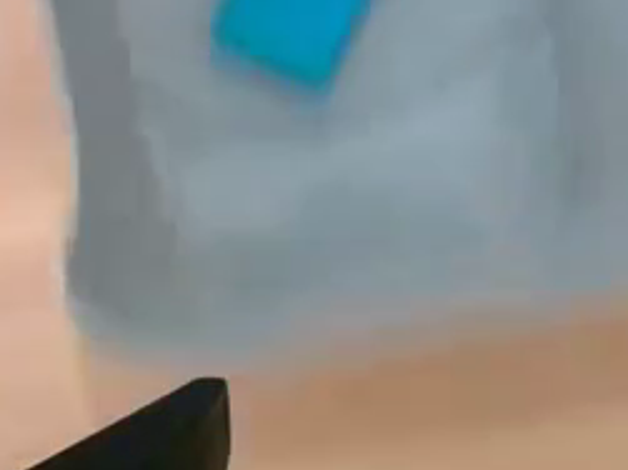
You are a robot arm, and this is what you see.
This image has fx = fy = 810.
How far away from the viewer does the point at (349, 308) sit, in centimetres? 24.0 centimeters
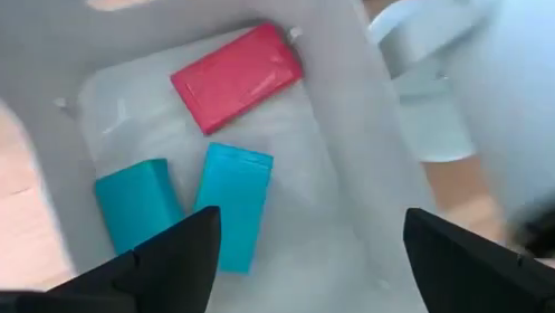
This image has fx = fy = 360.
How far away from the viewer does the point at (512, 277) sit, in centimetres? 6.3 centimeters
